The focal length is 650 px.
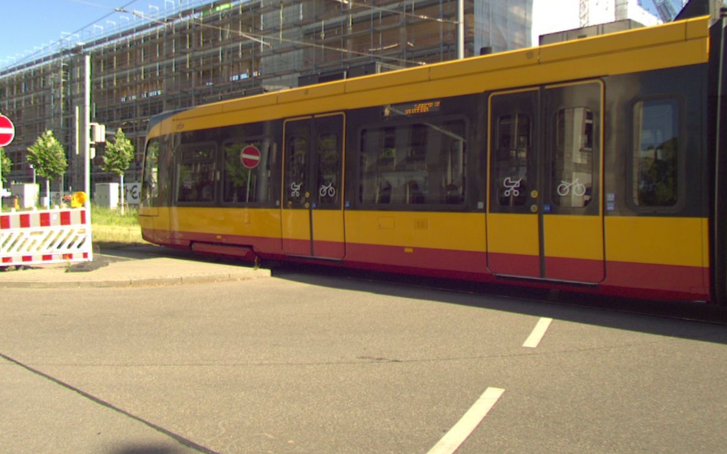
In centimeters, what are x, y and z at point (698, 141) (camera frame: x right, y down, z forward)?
(358, -91, 729)

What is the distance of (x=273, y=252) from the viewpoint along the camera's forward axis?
11.7 metres

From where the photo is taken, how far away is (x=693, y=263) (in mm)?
7380

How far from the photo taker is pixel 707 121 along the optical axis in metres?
7.12

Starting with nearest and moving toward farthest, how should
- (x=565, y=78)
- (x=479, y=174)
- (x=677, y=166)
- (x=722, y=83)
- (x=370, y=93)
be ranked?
1. (x=722, y=83)
2. (x=677, y=166)
3. (x=565, y=78)
4. (x=479, y=174)
5. (x=370, y=93)

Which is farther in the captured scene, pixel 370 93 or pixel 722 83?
pixel 370 93

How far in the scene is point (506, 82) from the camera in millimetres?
8576

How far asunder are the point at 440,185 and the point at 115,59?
247 feet

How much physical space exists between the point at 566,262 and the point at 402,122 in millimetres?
3143

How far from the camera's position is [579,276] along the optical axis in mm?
8075

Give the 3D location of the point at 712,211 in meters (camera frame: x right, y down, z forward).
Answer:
(3.60, -0.18, 7.09)

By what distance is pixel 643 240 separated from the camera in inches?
305

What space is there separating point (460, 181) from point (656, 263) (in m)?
2.62

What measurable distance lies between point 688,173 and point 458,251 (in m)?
2.99

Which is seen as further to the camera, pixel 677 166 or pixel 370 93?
pixel 370 93

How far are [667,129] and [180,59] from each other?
216 ft

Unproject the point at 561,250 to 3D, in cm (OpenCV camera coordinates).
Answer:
(238, 26, 818)

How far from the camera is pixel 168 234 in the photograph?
1394cm

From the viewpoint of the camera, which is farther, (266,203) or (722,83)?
(266,203)

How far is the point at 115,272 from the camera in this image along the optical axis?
35.5ft

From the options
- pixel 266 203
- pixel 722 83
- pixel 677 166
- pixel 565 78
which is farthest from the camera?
pixel 266 203

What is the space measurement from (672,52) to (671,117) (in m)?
0.71

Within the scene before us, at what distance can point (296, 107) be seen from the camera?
11.2 meters
